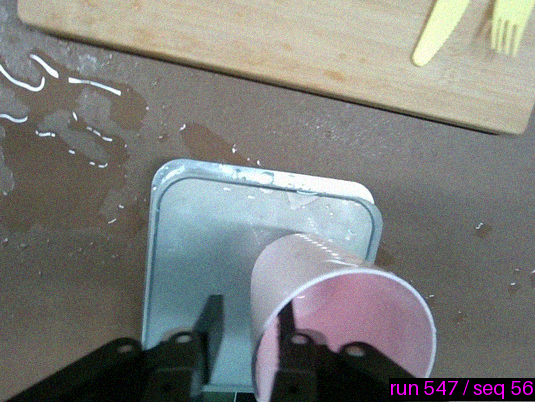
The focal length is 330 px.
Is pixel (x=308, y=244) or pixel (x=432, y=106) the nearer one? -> pixel (x=308, y=244)
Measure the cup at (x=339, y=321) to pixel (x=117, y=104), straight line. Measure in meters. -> 0.193m
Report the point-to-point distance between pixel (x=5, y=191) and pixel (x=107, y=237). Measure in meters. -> 0.069m
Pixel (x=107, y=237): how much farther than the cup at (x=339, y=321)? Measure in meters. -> 0.030m
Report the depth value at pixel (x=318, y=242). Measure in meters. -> 0.184m
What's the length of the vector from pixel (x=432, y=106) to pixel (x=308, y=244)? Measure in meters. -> 0.134m
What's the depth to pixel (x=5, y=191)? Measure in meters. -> 0.208m
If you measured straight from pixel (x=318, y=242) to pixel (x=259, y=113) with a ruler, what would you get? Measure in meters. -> 0.096m
